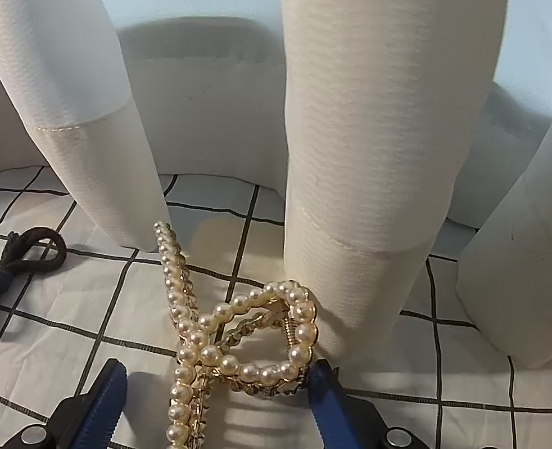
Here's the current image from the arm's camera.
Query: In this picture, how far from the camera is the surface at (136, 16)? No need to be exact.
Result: From the lens, the surface at (136, 16) is about 12 centimeters away.
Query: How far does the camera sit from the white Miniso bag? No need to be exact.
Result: No white Miniso bag in view, so I can't say.
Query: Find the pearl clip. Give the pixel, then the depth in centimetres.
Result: (217, 353), 9 centimeters
